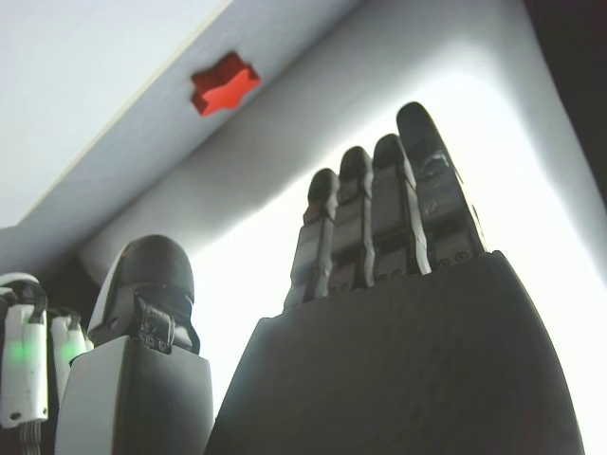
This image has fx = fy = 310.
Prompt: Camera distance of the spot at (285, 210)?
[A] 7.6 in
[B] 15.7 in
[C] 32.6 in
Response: B

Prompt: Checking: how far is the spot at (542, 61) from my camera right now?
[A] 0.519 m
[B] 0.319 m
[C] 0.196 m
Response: B

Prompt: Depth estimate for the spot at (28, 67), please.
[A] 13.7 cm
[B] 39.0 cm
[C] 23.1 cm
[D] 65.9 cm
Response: A

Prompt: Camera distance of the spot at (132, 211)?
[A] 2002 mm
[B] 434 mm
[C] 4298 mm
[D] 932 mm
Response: B

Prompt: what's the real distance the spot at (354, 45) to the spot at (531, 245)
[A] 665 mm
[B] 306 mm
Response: B

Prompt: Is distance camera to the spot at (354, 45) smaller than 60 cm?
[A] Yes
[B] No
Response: A

